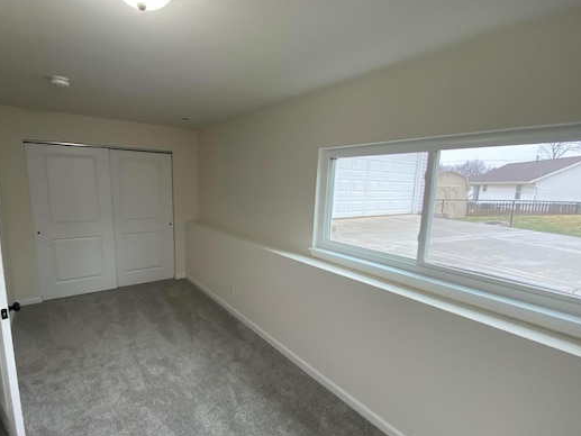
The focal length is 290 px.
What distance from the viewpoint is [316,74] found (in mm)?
2098

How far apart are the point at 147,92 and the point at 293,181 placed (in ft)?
4.84

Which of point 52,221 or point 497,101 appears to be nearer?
point 497,101

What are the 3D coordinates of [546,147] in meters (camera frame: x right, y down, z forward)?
(1.20, -0.33, 1.54)

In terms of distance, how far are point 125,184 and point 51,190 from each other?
0.83m

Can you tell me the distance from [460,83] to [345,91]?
0.78 m

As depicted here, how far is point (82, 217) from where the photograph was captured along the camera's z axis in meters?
3.50

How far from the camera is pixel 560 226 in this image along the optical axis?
1.51 m

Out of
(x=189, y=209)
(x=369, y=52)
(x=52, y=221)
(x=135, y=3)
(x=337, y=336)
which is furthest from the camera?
(x=189, y=209)

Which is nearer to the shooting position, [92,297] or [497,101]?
[497,101]

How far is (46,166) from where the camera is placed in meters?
3.21

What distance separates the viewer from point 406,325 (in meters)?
1.75

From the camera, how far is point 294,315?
2.48m

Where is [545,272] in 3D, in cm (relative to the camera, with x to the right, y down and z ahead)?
(122, 27, 153)

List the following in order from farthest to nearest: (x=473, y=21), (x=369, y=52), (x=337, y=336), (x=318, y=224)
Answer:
1. (x=318, y=224)
2. (x=337, y=336)
3. (x=369, y=52)
4. (x=473, y=21)

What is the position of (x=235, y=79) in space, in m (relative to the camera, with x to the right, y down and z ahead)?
(-0.42, -1.02, 2.18)

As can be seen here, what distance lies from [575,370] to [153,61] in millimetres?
2630

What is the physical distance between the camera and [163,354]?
2416 millimetres

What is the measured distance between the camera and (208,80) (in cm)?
219

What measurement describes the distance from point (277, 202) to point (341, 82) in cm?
117

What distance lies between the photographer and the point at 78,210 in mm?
3456

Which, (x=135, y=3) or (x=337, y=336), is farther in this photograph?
(x=337, y=336)

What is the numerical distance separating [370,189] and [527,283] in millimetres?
1128
